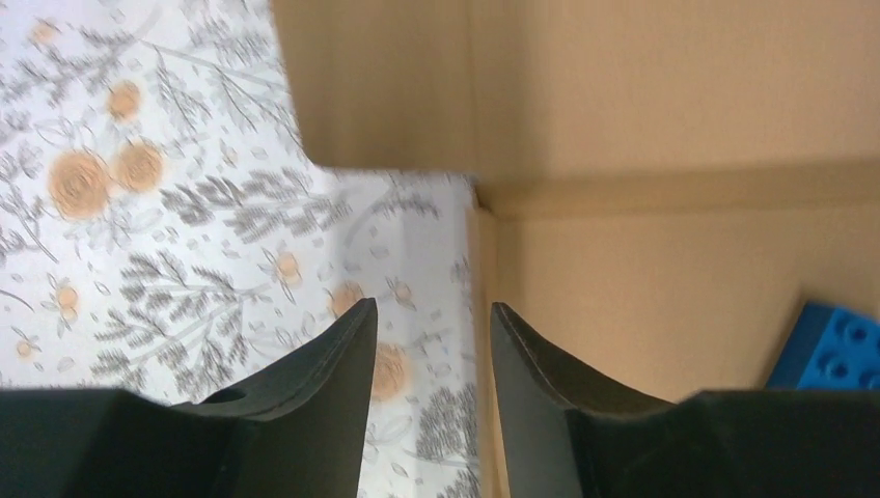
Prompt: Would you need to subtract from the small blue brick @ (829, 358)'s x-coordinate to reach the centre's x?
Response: Yes

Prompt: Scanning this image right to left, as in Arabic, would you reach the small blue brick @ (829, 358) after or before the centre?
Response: Before

